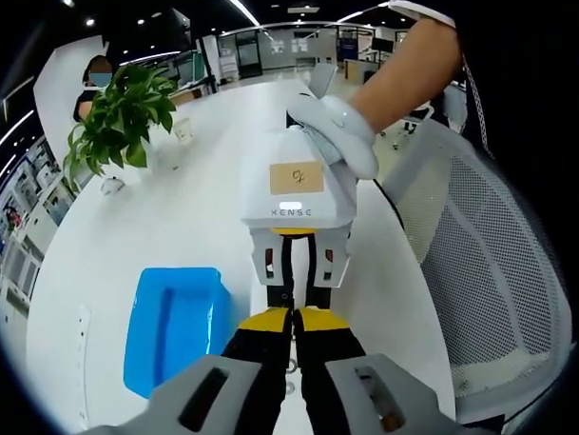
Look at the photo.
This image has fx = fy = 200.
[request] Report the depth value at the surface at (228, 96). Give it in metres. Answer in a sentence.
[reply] The surface at (228, 96) lies at roughly 1.076 metres from the camera.
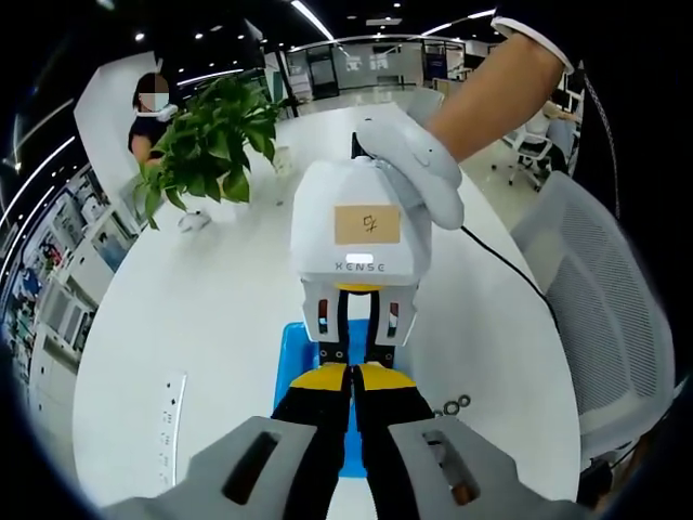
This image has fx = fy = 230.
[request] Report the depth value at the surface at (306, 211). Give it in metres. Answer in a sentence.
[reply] The surface at (306, 211) lies at roughly 0.097 metres from the camera.
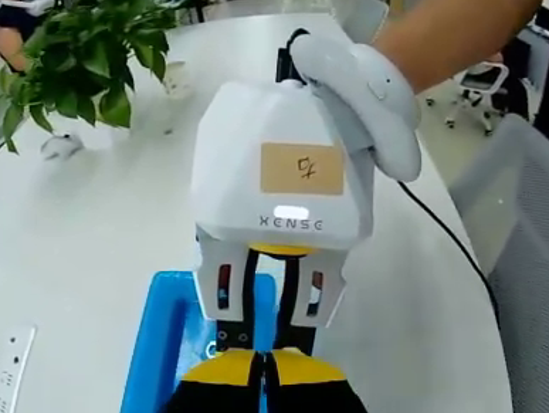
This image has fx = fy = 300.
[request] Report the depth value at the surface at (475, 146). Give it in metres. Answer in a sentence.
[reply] The surface at (475, 146) lies at roughly 1.621 metres from the camera.
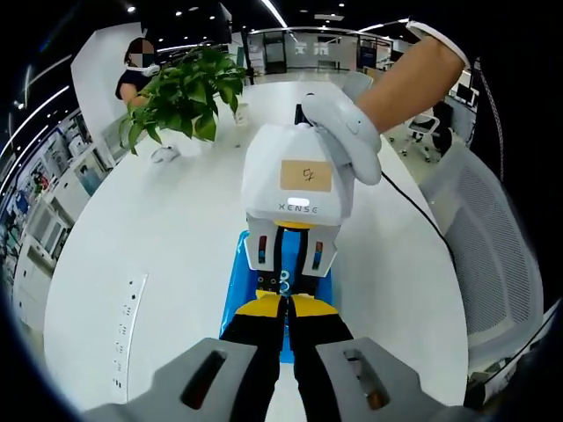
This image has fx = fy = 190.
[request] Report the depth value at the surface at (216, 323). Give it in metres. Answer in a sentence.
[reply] The surface at (216, 323) lies at roughly 0.214 metres from the camera.
